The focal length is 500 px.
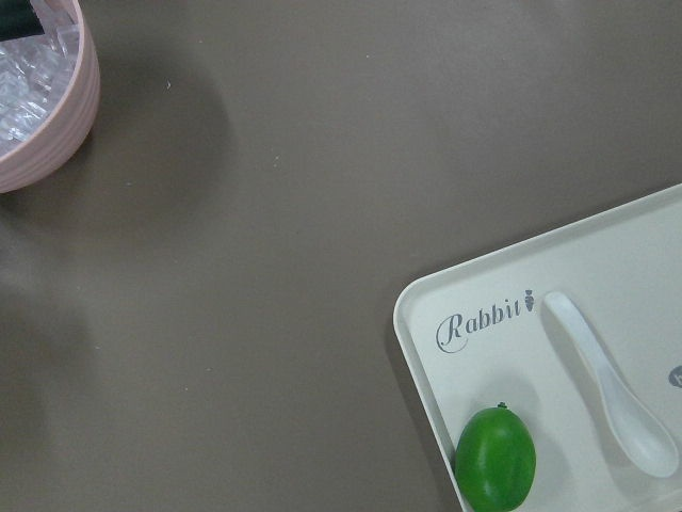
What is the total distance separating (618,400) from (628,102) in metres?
0.260

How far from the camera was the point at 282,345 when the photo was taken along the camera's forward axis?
1.279 feet

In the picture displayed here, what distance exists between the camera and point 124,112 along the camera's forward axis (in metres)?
0.438

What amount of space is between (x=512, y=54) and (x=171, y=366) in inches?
15.81

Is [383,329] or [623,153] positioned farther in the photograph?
[623,153]

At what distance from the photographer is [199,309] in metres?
0.396

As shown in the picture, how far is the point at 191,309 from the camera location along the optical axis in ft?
1.301

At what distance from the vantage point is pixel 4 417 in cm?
37.6

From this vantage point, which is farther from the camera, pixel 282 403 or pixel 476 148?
pixel 476 148

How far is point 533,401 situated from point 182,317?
0.280 metres

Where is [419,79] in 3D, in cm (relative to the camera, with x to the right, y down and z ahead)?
(7.0, -16.2, 44.8)

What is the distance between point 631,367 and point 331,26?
389 millimetres

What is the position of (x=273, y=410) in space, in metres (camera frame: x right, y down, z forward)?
(-0.052, 0.115, 0.378)

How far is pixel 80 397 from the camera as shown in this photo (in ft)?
1.246

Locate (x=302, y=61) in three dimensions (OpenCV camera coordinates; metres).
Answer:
(-0.036, -0.180, 0.451)

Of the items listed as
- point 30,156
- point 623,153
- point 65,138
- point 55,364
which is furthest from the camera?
point 623,153

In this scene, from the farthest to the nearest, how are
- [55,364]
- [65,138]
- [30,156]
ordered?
[55,364] → [65,138] → [30,156]

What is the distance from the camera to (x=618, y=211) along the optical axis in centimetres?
40.8

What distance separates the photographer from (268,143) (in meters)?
0.431

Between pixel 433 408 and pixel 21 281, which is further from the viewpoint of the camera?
pixel 21 281

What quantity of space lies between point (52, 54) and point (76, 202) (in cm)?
11.6

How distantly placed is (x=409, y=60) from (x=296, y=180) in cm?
15.5

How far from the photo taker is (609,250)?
40.8 cm
